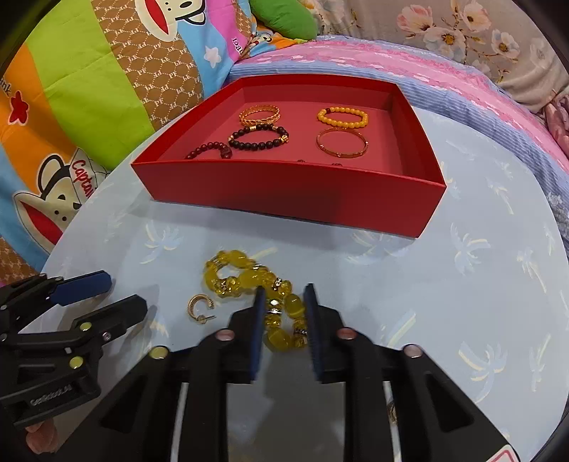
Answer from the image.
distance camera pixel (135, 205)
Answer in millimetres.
197 millimetres
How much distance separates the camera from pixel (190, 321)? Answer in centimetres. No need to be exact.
12 centimetres
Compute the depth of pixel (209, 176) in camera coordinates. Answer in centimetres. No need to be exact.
14 centimetres
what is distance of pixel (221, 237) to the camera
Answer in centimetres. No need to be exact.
16 centimetres
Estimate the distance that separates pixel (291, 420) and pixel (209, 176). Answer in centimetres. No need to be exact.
16 centimetres
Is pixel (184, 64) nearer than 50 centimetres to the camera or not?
yes
